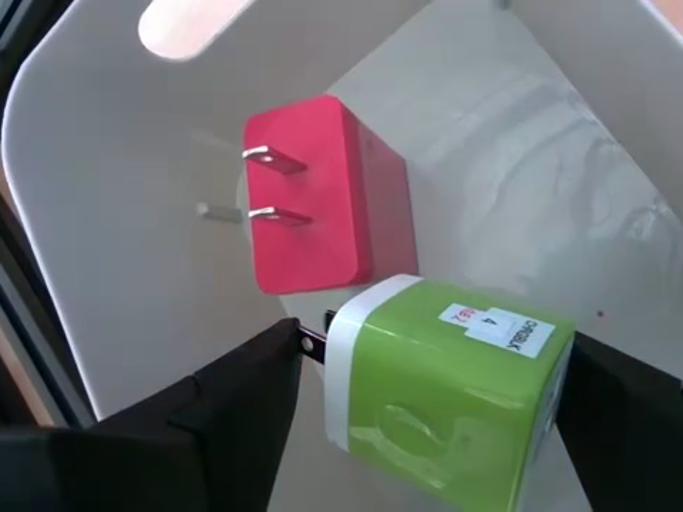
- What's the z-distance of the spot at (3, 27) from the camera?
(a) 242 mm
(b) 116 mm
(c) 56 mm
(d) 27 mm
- a
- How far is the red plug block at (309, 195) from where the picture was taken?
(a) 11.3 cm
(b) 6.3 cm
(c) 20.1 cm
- a
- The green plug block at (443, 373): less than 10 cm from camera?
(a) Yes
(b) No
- a
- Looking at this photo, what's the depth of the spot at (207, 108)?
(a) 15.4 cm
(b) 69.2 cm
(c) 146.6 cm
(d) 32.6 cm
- a
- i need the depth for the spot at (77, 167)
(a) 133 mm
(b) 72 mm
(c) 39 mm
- a
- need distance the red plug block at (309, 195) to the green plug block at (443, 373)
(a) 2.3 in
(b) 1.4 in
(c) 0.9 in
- a
